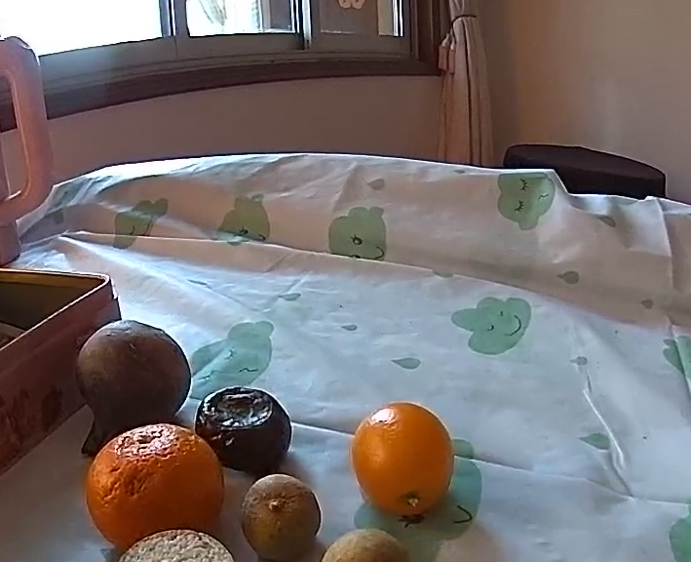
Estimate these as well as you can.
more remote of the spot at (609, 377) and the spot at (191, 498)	the spot at (609, 377)
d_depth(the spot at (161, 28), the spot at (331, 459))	125.9 centimetres
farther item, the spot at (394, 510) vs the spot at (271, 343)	the spot at (271, 343)
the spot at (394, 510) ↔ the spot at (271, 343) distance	13.6 centimetres
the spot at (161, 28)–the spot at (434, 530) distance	160.0 centimetres
